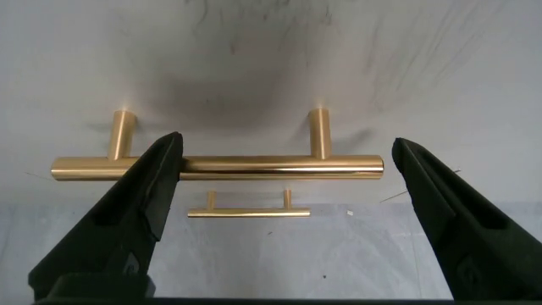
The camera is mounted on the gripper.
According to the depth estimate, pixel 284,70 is 110 mm from the camera.
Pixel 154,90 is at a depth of 121 mm.
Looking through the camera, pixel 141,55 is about 100 mm away.
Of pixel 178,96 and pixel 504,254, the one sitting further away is pixel 178,96.
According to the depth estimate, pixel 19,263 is 508 mm from the camera.
